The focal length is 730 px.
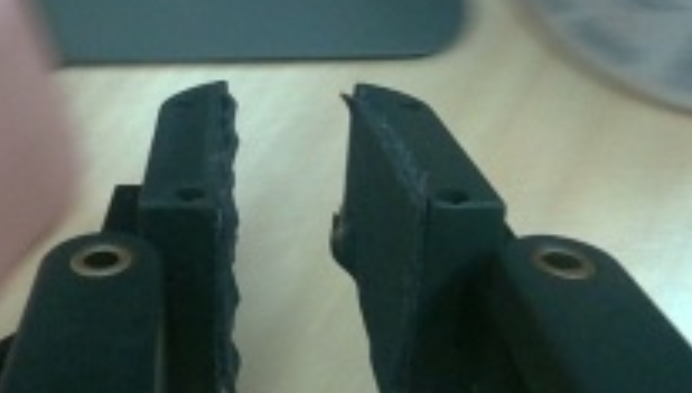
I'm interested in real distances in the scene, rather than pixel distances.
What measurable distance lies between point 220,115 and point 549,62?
0.108 metres

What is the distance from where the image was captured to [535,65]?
179mm

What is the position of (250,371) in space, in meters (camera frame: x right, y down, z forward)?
(-0.018, 0.032, 0.139)

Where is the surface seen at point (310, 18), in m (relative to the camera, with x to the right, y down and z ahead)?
(-0.009, -0.044, 0.177)

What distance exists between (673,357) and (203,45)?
0.427ft

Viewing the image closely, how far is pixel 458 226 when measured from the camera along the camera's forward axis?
0.079 metres

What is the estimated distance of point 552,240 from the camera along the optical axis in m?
0.081

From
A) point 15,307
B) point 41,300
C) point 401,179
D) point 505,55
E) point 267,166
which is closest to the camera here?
point 41,300

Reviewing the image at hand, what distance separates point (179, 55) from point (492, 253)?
110 mm

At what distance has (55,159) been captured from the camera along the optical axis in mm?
141

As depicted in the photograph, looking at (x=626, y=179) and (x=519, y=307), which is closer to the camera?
(x=519, y=307)

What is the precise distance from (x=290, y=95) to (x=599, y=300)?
10.7 cm

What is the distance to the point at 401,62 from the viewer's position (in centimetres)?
17.5

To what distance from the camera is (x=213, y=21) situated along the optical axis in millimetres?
174

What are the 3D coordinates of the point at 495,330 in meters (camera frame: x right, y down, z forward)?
(0.015, 0.014, 0.080)

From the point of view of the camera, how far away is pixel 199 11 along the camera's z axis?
175mm

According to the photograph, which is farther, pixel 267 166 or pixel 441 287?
pixel 267 166

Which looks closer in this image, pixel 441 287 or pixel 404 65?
pixel 441 287

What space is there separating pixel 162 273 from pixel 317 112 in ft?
0.332

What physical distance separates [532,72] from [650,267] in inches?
1.96

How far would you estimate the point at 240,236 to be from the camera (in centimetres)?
15.0

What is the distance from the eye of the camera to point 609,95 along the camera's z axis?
0.176m

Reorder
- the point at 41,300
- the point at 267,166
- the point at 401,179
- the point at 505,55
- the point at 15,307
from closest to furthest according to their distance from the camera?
1. the point at 41,300
2. the point at 401,179
3. the point at 15,307
4. the point at 267,166
5. the point at 505,55
